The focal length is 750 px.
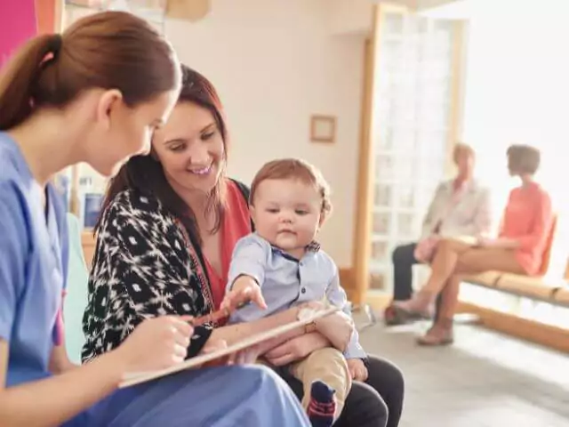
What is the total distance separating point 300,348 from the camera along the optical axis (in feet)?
4.46

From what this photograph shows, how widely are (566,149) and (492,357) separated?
164 cm

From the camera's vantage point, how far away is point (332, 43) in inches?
233

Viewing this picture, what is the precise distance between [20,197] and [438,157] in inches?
185

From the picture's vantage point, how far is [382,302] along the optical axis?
17.8ft

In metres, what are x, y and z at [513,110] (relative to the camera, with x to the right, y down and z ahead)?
(1.65, -0.74, 5.41)

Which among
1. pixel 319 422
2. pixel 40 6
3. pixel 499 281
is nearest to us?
pixel 319 422

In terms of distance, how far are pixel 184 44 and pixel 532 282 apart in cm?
294

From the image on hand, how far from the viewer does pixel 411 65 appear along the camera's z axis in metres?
5.27

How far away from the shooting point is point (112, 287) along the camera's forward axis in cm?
121

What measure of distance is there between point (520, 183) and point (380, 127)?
105 centimetres

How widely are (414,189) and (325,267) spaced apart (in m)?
3.92

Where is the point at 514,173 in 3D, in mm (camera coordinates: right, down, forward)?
(1375, -242, 4484)

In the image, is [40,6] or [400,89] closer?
[40,6]

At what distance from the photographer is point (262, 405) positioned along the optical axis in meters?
0.95

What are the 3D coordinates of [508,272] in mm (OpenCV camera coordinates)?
(1325, 349, 4422)

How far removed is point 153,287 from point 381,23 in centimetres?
430

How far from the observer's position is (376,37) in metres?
5.15

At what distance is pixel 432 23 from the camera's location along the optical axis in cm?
525

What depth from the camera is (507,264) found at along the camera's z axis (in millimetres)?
4371

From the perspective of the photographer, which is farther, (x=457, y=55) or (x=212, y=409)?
(x=457, y=55)

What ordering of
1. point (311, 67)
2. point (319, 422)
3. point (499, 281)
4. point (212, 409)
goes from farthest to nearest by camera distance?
point (311, 67)
point (499, 281)
point (319, 422)
point (212, 409)

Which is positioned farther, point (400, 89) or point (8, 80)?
point (400, 89)
